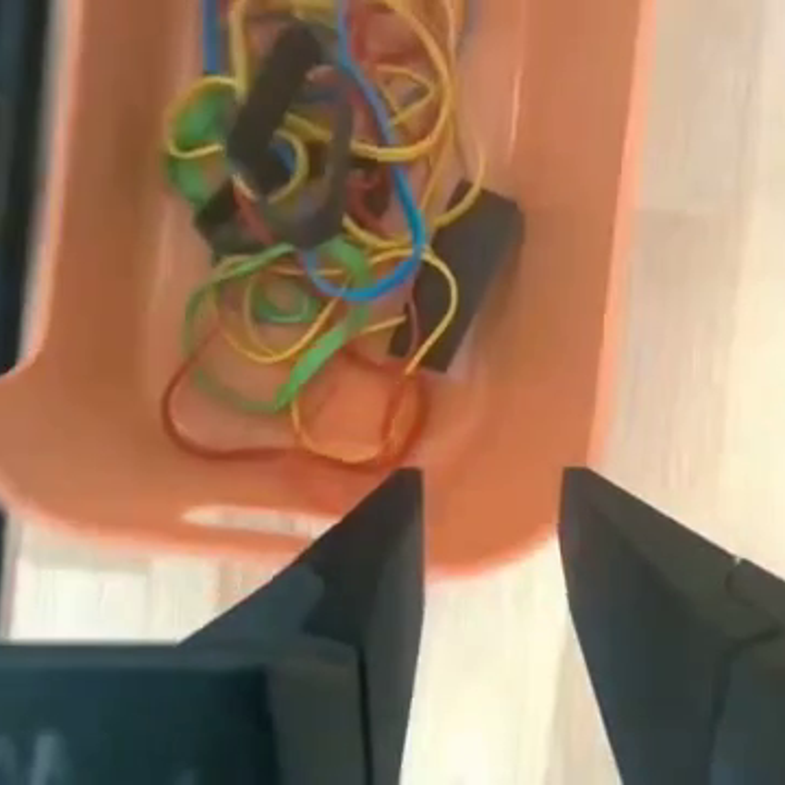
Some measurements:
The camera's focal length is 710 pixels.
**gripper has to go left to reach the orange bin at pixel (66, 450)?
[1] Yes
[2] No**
[1] Yes

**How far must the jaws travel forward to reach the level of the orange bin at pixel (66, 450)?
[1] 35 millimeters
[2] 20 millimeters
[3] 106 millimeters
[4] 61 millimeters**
[4] 61 millimeters

